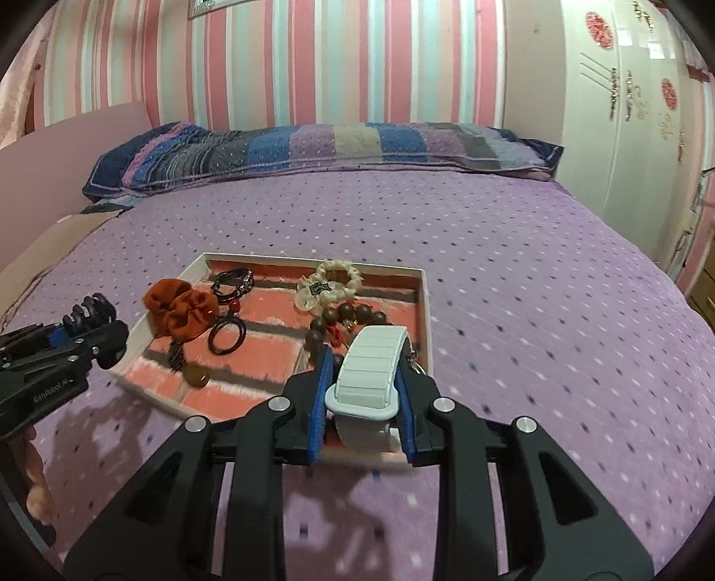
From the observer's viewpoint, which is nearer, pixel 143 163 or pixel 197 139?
pixel 143 163

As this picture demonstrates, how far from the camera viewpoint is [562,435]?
0.18m

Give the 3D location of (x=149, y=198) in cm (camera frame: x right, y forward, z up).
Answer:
(-82.8, 83.2, 34.2)

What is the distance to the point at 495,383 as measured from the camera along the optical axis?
0.794ft

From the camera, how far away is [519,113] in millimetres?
1105

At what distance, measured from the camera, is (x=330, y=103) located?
1.30 m

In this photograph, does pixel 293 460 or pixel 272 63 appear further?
pixel 272 63

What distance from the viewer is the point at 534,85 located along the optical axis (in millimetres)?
898

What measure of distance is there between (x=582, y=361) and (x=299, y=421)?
34.2cm

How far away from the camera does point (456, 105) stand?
4.228 feet

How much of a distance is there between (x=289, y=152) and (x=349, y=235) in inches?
23.40

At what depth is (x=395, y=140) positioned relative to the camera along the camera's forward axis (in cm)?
89.9

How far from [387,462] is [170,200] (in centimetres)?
100.7

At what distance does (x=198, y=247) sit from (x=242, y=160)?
1.871 feet

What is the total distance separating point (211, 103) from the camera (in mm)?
1232

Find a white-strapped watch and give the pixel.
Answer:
(369, 376)

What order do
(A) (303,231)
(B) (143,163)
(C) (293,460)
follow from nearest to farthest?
(C) (293,460) < (A) (303,231) < (B) (143,163)

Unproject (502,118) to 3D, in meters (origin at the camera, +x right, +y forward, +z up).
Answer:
(0.895, 1.295, 1.020)
